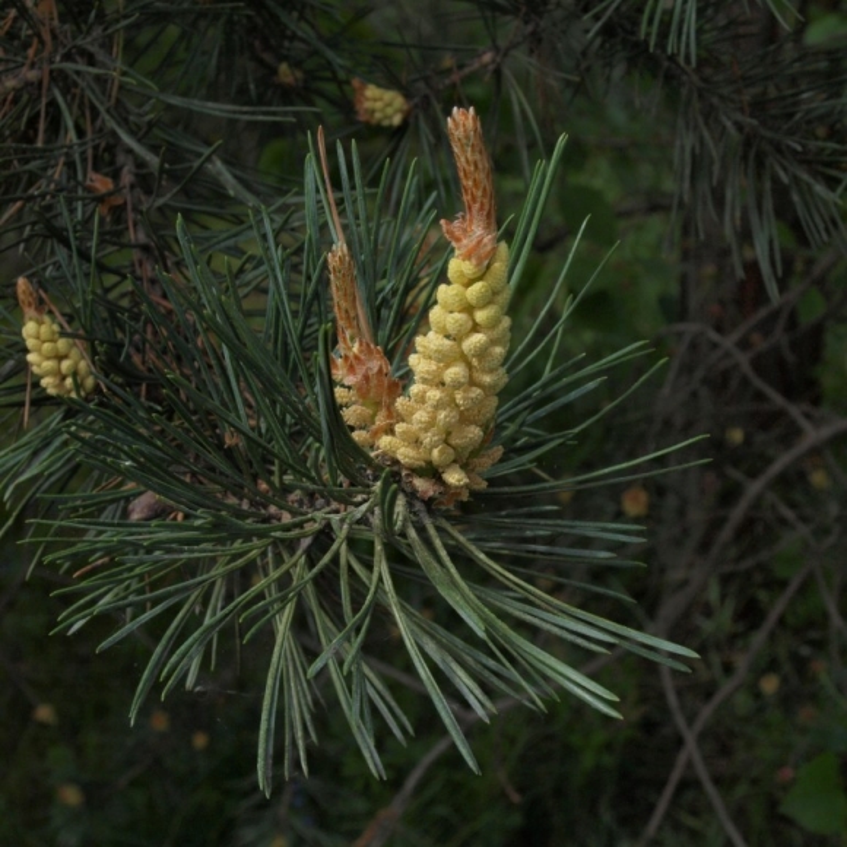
1 inch of clearance, enough for the male pine cone near (459, 342)? Return a boolean.
true

How long is the male pine cone near (459, 342), measured along its longest visible side? [inches]
2.5

What's the distance to the male pine cone near (459, 342) from the camera position? [inches]
10.2

